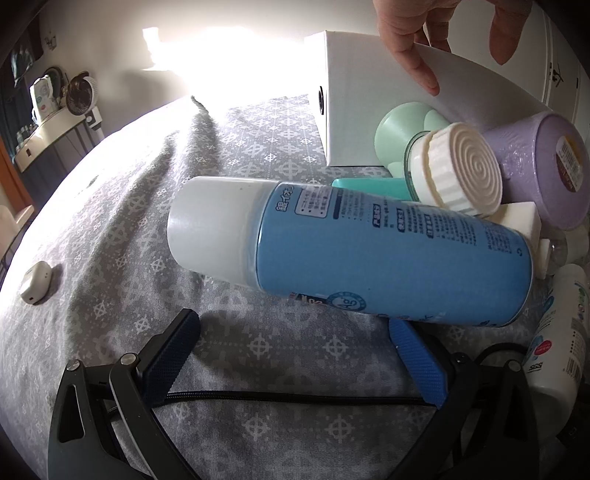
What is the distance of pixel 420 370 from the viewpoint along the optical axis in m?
0.062

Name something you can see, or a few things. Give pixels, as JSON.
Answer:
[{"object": "blue spray can", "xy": [369, 255]}, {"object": "ribbed white lid", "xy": [461, 174]}, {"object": "white box", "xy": [369, 111]}]

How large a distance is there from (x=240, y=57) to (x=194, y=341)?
1.135 m

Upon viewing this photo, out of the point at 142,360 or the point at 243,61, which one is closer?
the point at 142,360

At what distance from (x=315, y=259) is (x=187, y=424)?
83 mm

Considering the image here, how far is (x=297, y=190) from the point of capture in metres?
0.081

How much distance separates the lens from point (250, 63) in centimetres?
79.1

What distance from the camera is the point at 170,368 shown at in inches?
2.45

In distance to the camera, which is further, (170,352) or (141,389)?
(170,352)

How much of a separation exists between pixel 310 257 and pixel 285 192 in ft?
0.086

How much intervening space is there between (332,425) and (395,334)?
0.149 ft

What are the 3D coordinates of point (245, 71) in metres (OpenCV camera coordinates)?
(-0.209, -0.788, 0.822)

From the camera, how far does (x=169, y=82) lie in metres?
0.824

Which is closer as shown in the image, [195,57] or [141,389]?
[141,389]

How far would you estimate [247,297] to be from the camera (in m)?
0.101

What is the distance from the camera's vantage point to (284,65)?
2.632 feet

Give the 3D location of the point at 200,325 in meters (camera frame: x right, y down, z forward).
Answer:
(-0.041, 0.038, 0.092)

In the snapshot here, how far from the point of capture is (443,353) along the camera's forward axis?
0.190 feet
